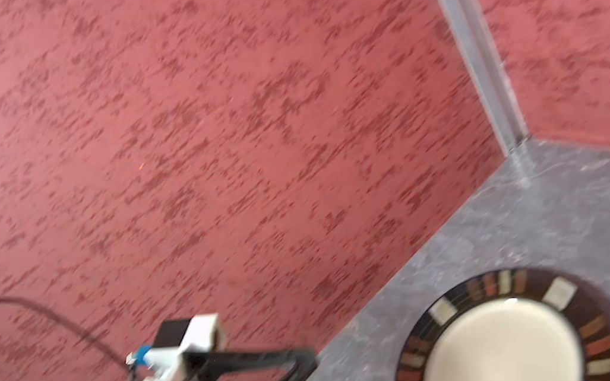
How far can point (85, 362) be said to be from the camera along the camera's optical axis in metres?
0.547

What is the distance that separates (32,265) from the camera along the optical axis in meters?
0.513

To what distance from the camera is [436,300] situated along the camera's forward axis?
46.1 cm

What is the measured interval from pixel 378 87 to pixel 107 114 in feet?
1.130

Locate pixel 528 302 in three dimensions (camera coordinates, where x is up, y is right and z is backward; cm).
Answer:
(-11.2, 24.0, -38.5)

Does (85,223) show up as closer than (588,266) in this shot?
No

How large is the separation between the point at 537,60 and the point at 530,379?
428mm

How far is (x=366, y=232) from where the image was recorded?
0.636m

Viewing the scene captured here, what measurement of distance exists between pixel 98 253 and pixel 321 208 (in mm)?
279

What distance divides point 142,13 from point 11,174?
0.211 m

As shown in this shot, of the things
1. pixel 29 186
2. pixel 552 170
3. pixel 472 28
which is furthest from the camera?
pixel 472 28

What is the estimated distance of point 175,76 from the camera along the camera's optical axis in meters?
0.520

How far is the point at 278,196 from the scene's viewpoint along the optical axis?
22.88 inches

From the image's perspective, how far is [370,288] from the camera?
2.156 feet

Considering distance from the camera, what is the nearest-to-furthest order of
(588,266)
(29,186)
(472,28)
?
(588,266) → (29,186) → (472,28)

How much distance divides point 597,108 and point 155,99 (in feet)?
1.900

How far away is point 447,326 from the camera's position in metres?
0.433

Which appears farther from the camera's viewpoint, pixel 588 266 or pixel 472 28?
pixel 472 28

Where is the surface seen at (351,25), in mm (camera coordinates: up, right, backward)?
(215, 71, -570)

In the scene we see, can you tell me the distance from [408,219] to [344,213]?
0.120 metres

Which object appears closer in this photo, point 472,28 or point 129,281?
point 129,281

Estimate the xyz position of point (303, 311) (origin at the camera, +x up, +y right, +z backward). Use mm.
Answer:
(-177, 2, -626)

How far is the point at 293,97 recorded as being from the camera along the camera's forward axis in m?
0.564
